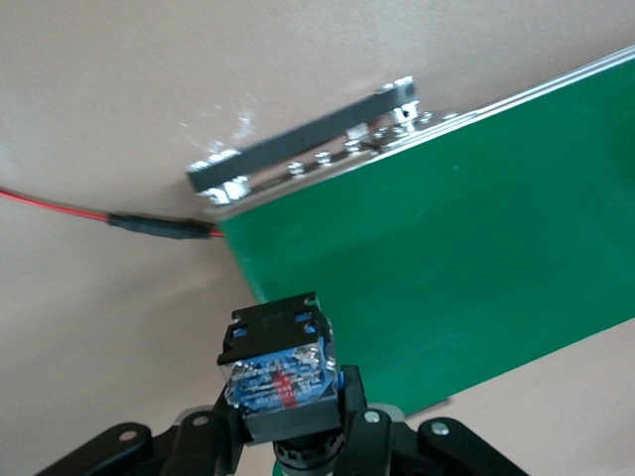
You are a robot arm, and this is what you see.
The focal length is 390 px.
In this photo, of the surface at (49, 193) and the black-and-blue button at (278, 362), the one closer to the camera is the black-and-blue button at (278, 362).
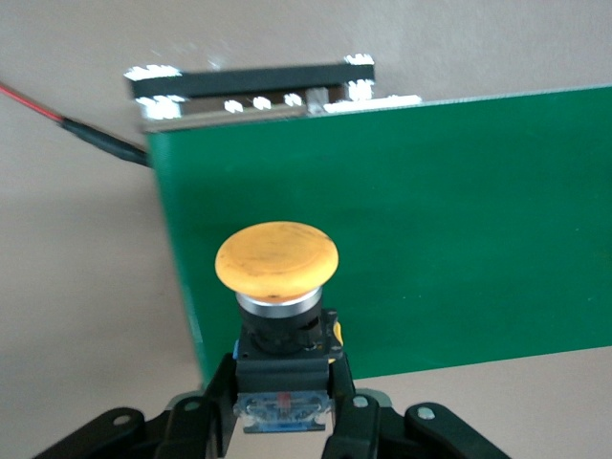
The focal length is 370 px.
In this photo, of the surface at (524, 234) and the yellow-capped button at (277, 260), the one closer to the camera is the yellow-capped button at (277, 260).
